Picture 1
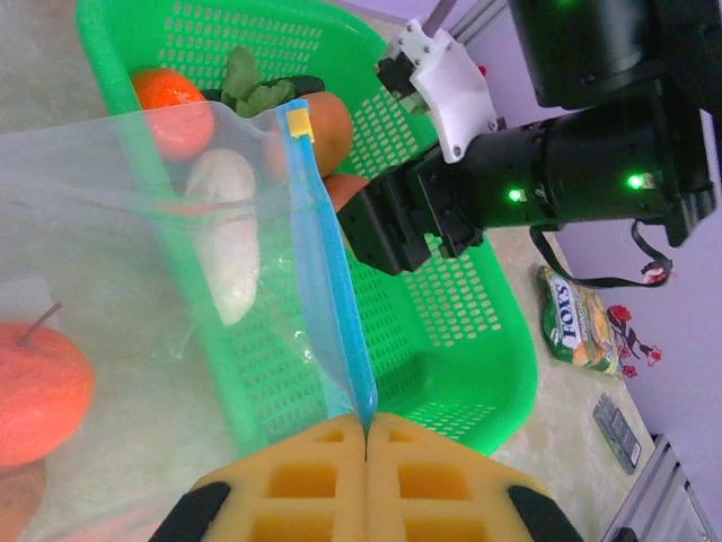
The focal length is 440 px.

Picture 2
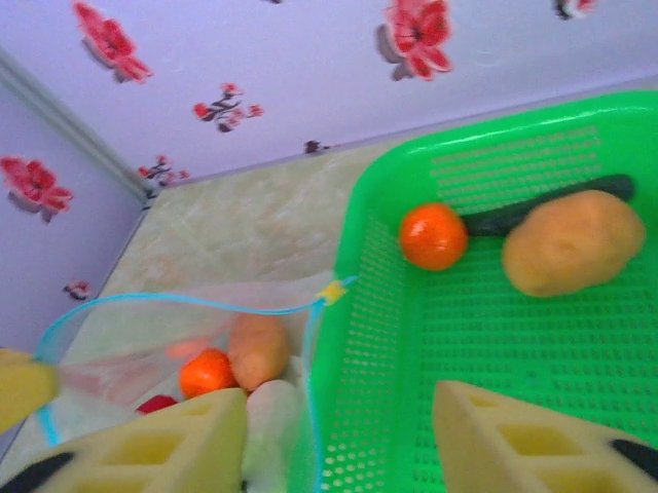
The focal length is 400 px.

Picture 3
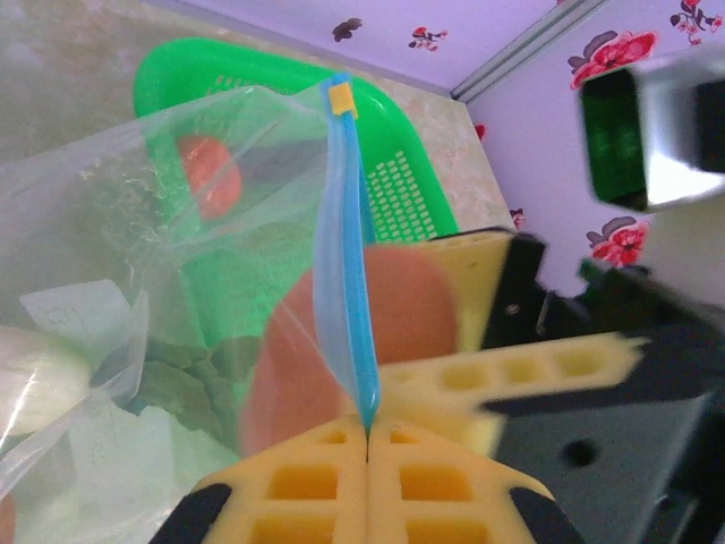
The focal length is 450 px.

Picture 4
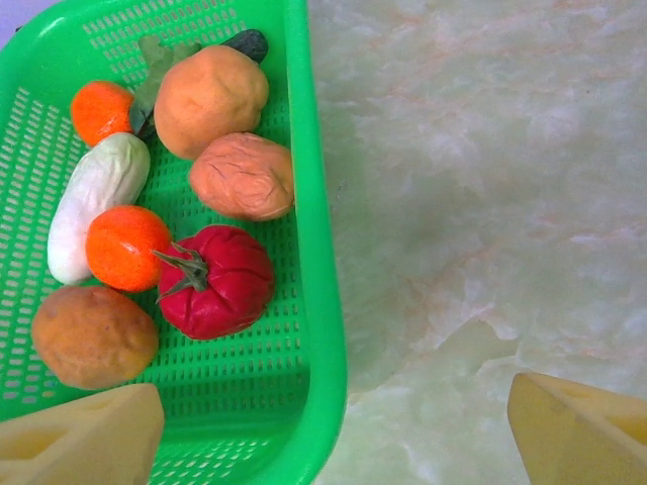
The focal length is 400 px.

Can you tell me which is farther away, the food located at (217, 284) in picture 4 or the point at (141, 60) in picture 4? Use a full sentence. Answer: Looking at the food located at (217, 284) in picture 4 and the point at (141, 60) in picture 4, the one further back is the point at (141, 60) in picture 4.
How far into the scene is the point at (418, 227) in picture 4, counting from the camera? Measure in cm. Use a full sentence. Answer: Relative to the camera, the point at (418, 227) in picture 4 sits at a depth of 27.6 cm.
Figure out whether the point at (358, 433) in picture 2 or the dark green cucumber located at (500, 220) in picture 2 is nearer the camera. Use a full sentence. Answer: Comparing the dark green cucumber located at (500, 220) in picture 2 and the point at (358, 433) in picture 2, the smaller distance from the camera belongs to the point at (358, 433) in picture 2.
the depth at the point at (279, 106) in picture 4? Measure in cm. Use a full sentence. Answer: The depth of the point at (279, 106) in picture 4 is 33.8 cm.
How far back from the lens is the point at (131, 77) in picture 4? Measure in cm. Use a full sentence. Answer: From the look of it, the point at (131, 77) in picture 4 is 36.4 cm from the camera.
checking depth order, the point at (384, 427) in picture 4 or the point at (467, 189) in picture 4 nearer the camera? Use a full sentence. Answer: Comparing how far the point at (384, 427) in picture 4 and the point at (467, 189) in picture 4 are from the camera, the nearer is the point at (384, 427) in picture 4.
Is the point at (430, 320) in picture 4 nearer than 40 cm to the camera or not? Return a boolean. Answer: True
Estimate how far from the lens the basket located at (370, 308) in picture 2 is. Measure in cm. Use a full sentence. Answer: The estimated depth of the basket located at (370, 308) in picture 2 from the camera is 33.1 cm.
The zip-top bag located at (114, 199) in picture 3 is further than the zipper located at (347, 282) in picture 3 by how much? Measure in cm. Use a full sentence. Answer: The zip-top bag located at (114, 199) in picture 3 is farther from the camera than the zipper located at (347, 282) in picture 3 by 17.6 cm.
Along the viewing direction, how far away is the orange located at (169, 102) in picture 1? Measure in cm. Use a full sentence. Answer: The distance between the lens and the orange located at (169, 102) in picture 1 is 29.5 cm.
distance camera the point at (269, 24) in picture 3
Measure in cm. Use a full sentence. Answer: The point at (269, 24) in picture 3 lies at roughly 51.7 cm from the camera.
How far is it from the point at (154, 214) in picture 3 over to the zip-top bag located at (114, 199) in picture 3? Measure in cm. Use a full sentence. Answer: The real-world distance between the point at (154, 214) in picture 3 and the zip-top bag located at (114, 199) in picture 3 is approximately 2.7 cm.
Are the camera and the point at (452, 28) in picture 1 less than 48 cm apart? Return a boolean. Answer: False
